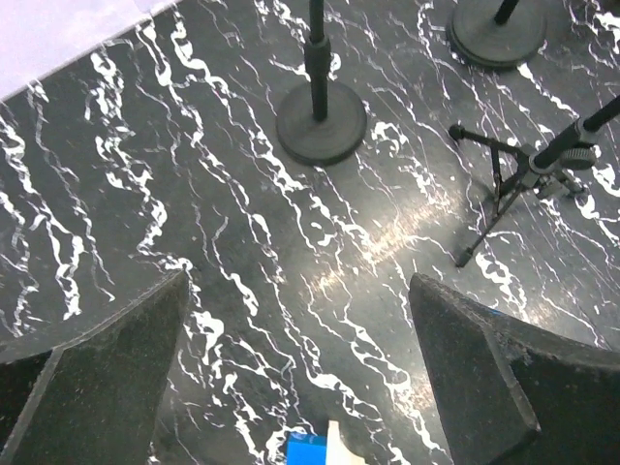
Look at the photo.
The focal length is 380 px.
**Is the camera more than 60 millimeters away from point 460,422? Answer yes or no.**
Yes.

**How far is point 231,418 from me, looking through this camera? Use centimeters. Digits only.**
40.1

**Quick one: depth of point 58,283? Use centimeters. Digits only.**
44.9

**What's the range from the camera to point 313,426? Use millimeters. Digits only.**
393

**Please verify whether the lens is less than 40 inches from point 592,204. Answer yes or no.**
Yes.

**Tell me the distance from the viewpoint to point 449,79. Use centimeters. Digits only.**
46.4

